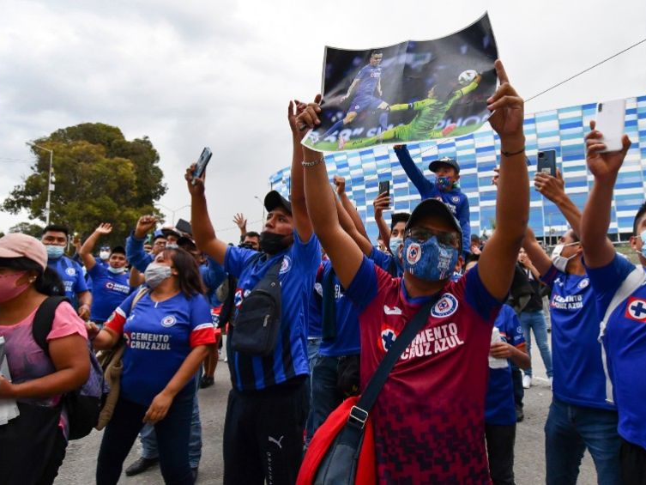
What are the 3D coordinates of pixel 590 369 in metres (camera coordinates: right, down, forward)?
(1.53, 0.73, 2.64)

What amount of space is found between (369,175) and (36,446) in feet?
78.7

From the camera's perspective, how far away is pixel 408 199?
23.5 meters

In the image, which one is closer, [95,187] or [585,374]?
[585,374]

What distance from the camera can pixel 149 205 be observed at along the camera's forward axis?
35.8 meters

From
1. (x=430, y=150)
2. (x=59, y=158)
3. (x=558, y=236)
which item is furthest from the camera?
(x=59, y=158)

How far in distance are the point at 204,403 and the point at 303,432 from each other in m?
3.86

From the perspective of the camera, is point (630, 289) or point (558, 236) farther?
point (558, 236)

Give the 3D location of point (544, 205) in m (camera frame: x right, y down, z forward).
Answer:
(10.60, -1.77, 22.28)

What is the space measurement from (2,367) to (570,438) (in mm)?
3078

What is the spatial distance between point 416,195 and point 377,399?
22.9m

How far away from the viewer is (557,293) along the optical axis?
9.89ft

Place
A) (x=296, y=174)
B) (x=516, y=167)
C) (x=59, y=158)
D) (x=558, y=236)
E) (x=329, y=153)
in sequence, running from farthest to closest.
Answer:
(x=59, y=158), (x=558, y=236), (x=296, y=174), (x=329, y=153), (x=516, y=167)

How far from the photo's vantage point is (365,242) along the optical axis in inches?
140

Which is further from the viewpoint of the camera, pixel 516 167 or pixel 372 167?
pixel 372 167

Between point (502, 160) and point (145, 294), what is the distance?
271 centimetres

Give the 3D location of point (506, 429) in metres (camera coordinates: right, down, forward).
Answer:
(1.14, 1.16, 2.91)

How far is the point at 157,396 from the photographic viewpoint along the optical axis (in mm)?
3030

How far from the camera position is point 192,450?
4.19 meters

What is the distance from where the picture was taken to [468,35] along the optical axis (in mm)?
1768

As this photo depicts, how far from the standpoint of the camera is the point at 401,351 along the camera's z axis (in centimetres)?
179

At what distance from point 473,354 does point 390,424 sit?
41 centimetres

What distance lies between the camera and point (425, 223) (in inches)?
77.6
